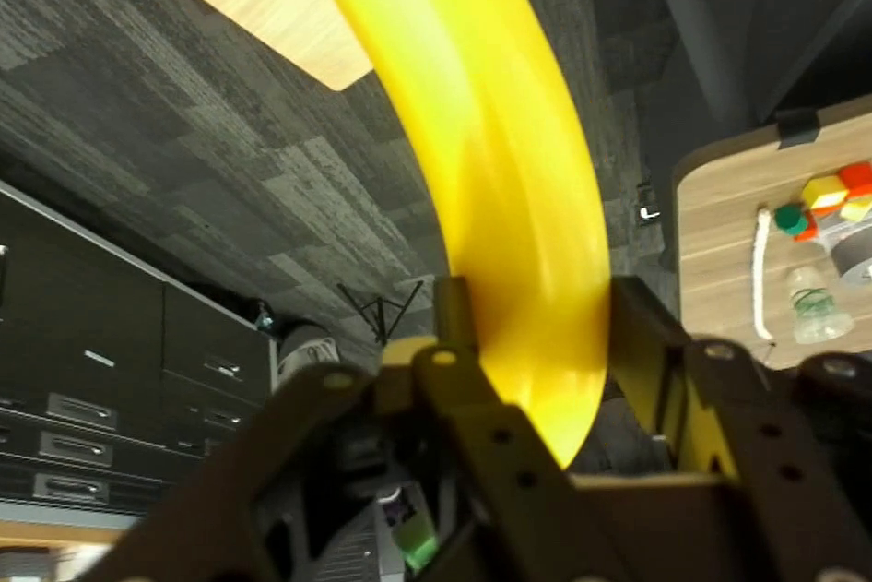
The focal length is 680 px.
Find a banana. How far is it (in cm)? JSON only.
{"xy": [489, 156], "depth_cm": 13.8}
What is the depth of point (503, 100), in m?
0.134
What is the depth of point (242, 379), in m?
2.351
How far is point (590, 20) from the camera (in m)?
1.528
